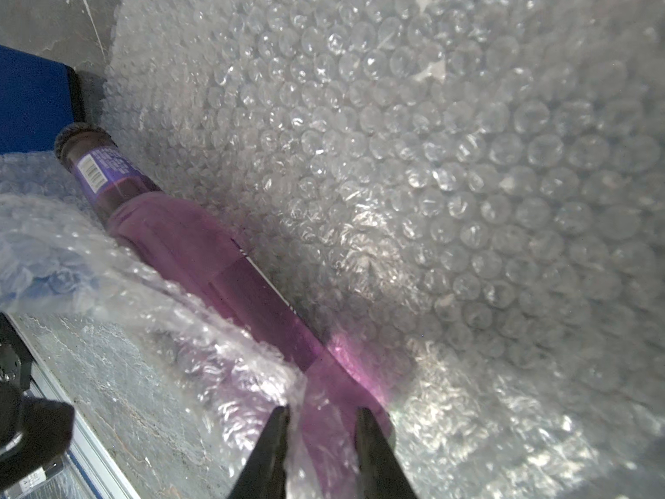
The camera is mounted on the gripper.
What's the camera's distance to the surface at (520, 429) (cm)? approx. 11.2 centimeters
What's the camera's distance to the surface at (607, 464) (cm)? approx. 10.1 centimeters
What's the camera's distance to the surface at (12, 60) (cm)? approx. 17.3 centimeters
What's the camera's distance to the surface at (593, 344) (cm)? approx. 9.9 centimeters
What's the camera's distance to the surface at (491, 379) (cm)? approx. 11.4 centimeters
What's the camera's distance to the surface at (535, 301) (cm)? approx. 10.4 centimeters
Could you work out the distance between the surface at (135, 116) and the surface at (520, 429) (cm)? approx. 25.3 centimeters
